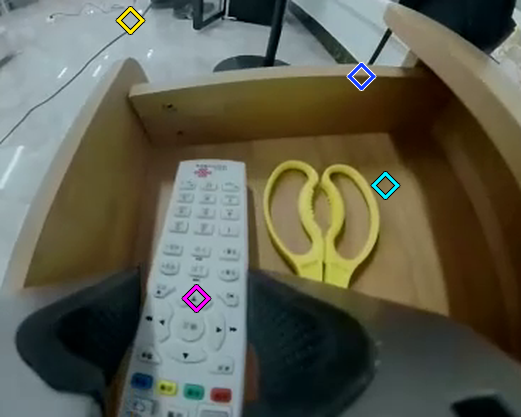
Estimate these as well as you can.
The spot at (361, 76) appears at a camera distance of 144mm.
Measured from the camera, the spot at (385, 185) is 182mm away.
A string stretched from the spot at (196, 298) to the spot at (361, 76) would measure 181mm.
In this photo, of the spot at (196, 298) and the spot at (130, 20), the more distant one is the spot at (130, 20).
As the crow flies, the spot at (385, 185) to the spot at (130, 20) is 1681mm.
